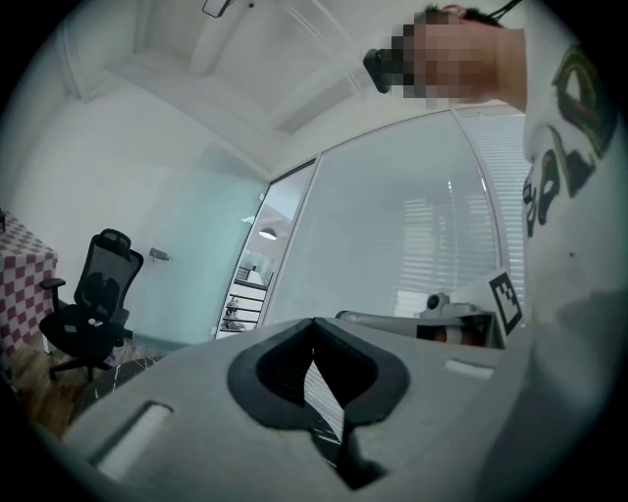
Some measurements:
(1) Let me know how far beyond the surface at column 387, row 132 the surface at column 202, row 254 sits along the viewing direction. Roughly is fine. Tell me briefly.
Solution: Estimated 2 ft.
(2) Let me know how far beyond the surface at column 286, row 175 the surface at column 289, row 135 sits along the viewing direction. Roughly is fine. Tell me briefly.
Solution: Estimated 2 ft.
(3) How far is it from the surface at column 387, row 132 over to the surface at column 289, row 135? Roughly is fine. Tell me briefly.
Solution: 7 ft
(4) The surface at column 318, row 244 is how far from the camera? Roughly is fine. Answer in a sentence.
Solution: The surface at column 318, row 244 sits about 3 ft away.
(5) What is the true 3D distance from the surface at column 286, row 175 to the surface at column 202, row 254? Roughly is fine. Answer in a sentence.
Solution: My estimate is 4 ft.
